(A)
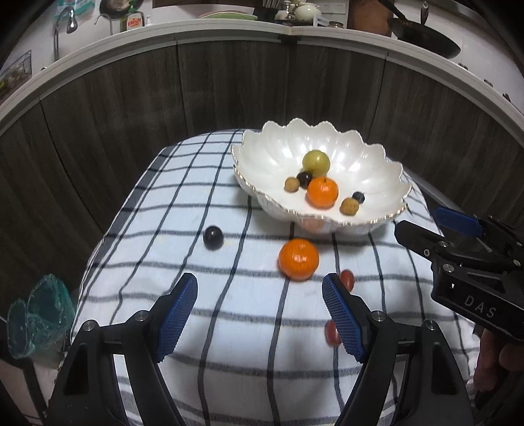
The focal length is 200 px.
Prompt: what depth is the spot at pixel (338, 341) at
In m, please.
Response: 0.155 m or so.

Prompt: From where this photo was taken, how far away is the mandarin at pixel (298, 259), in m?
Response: About 0.198 m.

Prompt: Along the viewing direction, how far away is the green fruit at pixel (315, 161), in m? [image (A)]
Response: Roughly 0.304 m.

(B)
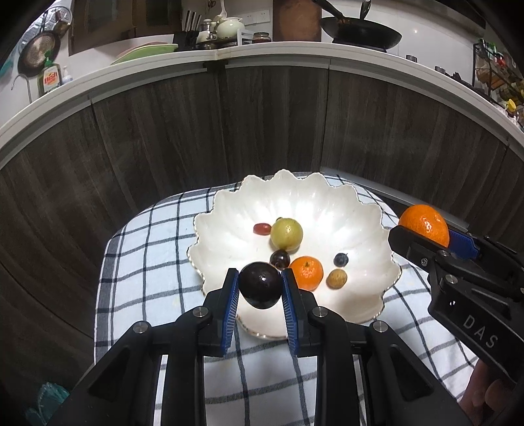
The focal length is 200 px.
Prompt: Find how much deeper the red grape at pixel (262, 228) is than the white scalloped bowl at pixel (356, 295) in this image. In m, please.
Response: The red grape at pixel (262, 228) is 0.094 m farther back.

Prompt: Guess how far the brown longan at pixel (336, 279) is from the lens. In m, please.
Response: I'd say 0.240 m.

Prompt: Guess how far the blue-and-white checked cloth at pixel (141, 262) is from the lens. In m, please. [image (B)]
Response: The depth is 0.291 m.

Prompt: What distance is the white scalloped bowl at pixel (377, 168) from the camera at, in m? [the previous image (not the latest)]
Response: Its depth is about 0.314 m.

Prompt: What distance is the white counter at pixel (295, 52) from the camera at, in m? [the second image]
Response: Its depth is about 0.385 m.

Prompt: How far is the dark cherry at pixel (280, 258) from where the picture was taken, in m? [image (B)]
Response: 0.267 m from the camera.

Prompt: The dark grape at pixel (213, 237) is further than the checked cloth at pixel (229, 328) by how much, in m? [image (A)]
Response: By about 0.057 m.

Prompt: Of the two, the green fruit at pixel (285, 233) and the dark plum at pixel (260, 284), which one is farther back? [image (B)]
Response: The green fruit is the more distant one.

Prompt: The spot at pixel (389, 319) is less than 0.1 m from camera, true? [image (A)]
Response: Yes.

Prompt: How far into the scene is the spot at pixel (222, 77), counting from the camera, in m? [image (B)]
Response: Depth: 0.546 m.

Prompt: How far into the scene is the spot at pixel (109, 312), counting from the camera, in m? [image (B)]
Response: Depth: 0.218 m.

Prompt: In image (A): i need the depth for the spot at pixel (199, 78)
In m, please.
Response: About 0.461 m.

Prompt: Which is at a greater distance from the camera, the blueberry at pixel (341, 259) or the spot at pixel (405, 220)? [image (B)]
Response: The blueberry at pixel (341, 259), by depth.

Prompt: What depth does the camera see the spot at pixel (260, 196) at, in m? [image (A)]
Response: Depth: 0.212 m.

